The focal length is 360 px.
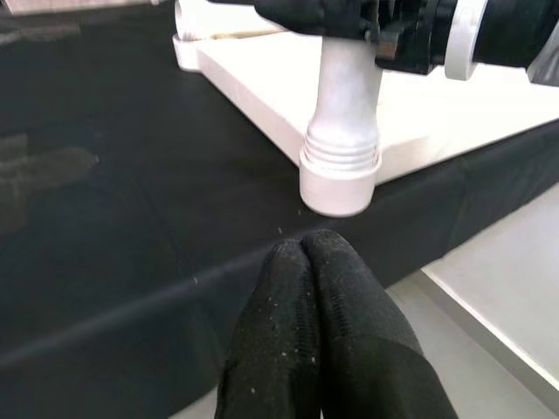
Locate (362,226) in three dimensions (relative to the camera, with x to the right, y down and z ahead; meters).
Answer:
(0.064, 0.012, 0.278)

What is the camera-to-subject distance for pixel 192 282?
0.228 meters

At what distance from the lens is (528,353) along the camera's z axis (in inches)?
31.59

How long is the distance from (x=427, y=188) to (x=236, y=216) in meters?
0.166

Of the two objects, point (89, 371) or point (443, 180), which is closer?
point (89, 371)

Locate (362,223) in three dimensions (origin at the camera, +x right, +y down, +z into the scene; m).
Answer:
(0.063, 0.009, 0.276)

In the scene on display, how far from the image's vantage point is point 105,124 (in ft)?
1.179

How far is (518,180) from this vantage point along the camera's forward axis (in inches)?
15.31

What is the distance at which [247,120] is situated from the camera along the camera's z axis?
0.373 metres

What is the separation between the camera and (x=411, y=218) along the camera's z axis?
1.021 feet

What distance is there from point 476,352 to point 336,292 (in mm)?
999

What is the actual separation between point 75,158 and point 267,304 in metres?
0.311

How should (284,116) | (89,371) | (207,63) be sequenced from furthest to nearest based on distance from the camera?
(207,63), (284,116), (89,371)

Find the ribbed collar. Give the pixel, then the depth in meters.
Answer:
(341, 158), 0.236 meters

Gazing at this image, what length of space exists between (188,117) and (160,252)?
18.8 cm

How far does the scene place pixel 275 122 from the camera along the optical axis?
323 mm

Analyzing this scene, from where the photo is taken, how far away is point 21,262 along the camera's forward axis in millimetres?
228

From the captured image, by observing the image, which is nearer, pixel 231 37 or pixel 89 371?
pixel 89 371
